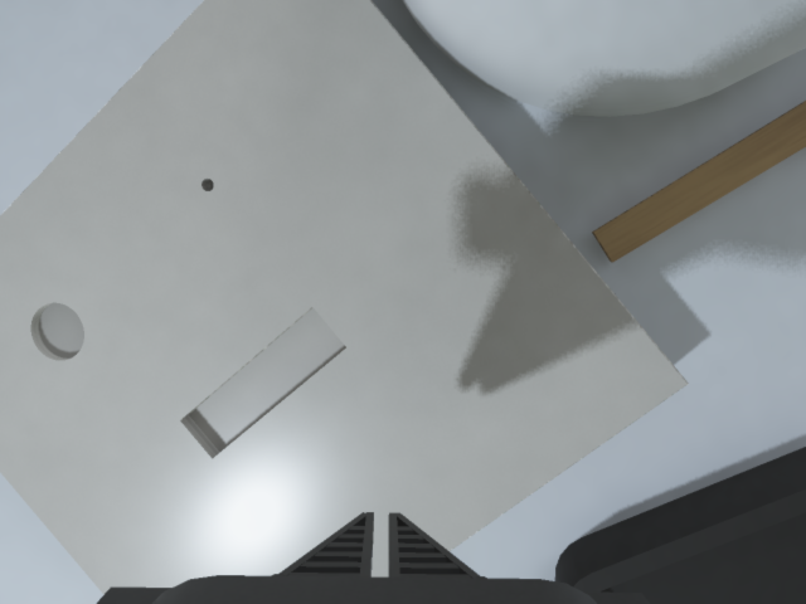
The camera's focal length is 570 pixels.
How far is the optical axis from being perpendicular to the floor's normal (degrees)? 79
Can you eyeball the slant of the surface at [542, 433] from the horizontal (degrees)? 0
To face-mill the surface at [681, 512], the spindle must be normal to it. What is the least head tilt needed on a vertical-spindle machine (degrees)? 90
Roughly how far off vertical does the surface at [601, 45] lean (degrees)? 2
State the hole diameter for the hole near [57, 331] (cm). 2
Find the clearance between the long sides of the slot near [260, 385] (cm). 2
